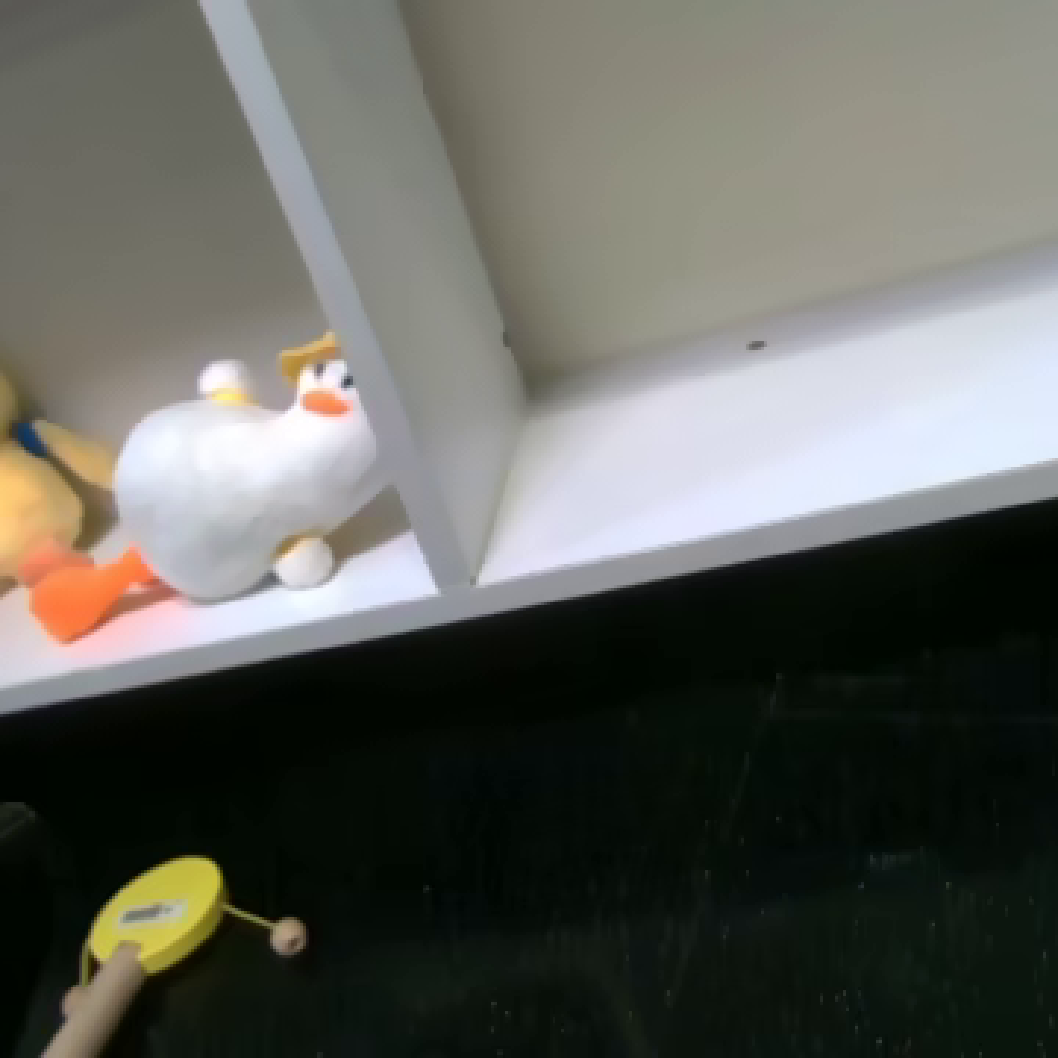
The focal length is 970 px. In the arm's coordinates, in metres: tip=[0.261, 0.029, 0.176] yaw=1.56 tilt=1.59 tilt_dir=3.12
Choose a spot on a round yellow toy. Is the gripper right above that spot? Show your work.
Round yellow toy: pixel (160, 915)
Spot straight below the gripper: below the picture
Gap right in the picture ≈ -0.194 m
Gap up in the picture ≈ 0.172 m
Picture right, in the arm's axes = (cos(yaw), sin(yaw)) = (cos(1.56), sin(1.56)) = (0.011, 1.000)
Picture up, in the arm's axes = (-sin(yaw), cos(yaw)) = (-1.000, 0.011)
Move = gap right × picture right + gap up × picture up = -0.194 × (0.011, 1.000) + 0.172 × (-1.000, 0.011) = (-0.174, -0.192) m
New position = tip + move = (0.261, 0.029) + (-0.174, -0.192) = (0.087, -0.163) m
Distance to move = √((-0.174)² + (-0.192)²) = 0.259 m
Lined up (within 0.02 m)? 0.259 ≥ 0.02, so no
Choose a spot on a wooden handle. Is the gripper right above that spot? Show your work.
Wooden handle: pixel (121, 980)
Spot straight below the gripper: below the picture
Gap right in the picture ≈ -0.195 m
Gap up in the picture ≈ 0.142 m
Picture right, in the arm's axes = (cos(yaw), sin(yaw)) = (cos(1.56), sin(1.56)) = (0.011, 1.000)
Picture up, in the arm's axes = (-sin(yaw), cos(yaw)) = (-1.000, 0.011)
Move = gap right × picture right + gap up × picture up = -0.195 × (0.011, 1.000) + 0.142 × (-1.000, 0.011) = (-0.144, -0.193) m
New position = tip + move = (0.261, 0.029) + (-0.144, -0.193) = (0.117, -0.164) m
Distance to move = √((-0.144)² + (-0.193)²) = 0.241 m
Lined up (within 0.02 m)? 0.241 ≥ 0.02, so no
